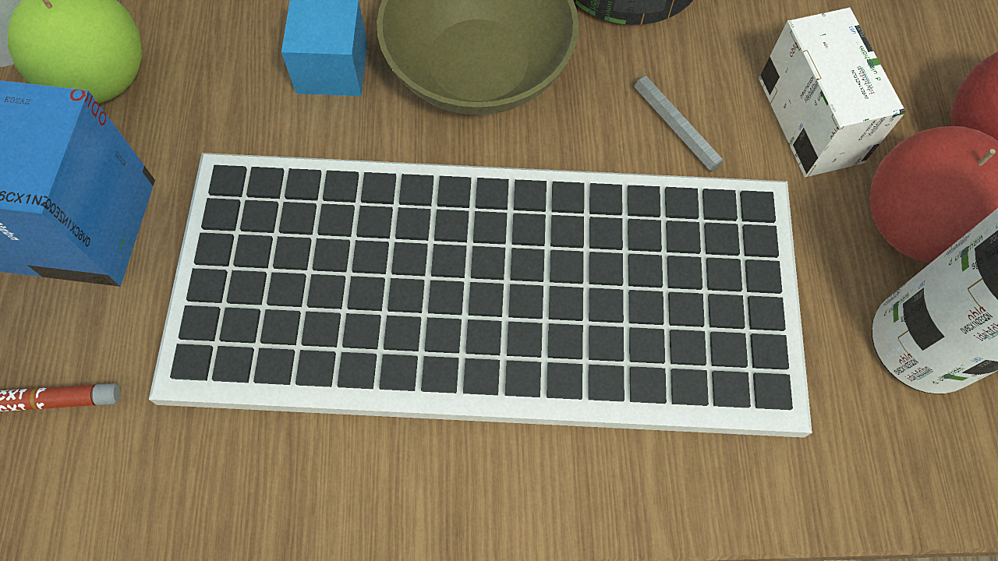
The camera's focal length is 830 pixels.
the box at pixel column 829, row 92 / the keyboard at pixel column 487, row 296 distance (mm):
193
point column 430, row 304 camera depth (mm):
391
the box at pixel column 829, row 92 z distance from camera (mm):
401
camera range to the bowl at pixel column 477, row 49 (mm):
464
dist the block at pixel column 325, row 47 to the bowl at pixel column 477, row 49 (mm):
87
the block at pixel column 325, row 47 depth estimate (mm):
425
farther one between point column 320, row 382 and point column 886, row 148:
point column 886, row 148
